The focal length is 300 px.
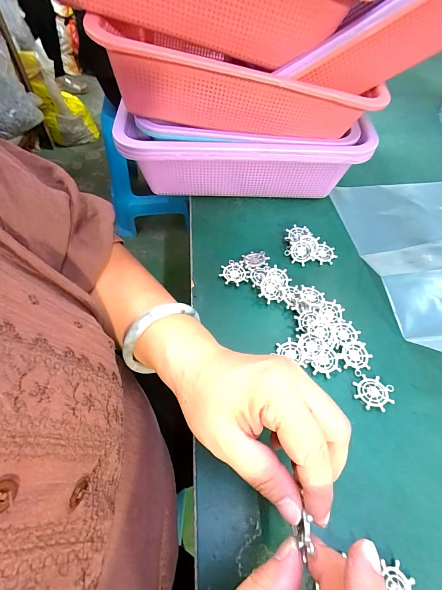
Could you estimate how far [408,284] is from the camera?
0.34 metres

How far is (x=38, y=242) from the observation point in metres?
0.20

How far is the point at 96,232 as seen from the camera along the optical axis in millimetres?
263

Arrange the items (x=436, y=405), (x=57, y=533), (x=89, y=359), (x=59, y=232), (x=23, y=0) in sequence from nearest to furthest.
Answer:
1. (x=57, y=533)
2. (x=89, y=359)
3. (x=59, y=232)
4. (x=436, y=405)
5. (x=23, y=0)

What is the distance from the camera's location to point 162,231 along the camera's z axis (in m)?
1.41

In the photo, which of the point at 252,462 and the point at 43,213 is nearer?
the point at 252,462

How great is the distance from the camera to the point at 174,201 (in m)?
1.24

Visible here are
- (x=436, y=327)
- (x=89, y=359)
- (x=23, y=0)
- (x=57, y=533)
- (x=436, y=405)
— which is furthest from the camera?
(x=23, y=0)

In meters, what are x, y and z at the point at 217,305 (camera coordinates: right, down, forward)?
(-0.004, 0.011, 0.323)

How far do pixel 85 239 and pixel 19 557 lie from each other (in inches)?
8.19

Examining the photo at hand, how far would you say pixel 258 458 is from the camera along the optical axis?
0.17m

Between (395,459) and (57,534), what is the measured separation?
24.5cm

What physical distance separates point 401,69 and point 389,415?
35.0cm

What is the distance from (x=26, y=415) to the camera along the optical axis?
14.1 centimetres

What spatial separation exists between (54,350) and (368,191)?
17.90 inches

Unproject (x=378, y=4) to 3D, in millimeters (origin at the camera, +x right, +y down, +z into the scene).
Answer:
(135, -248, 259)

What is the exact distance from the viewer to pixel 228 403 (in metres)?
0.17

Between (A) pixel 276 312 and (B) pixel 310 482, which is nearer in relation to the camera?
(B) pixel 310 482

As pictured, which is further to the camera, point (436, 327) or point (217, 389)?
point (436, 327)

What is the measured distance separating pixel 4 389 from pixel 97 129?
6.519 ft

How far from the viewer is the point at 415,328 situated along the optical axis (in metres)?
0.31

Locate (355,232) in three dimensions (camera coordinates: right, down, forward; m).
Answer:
(0.179, -0.083, 0.401)

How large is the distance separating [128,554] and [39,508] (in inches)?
4.57
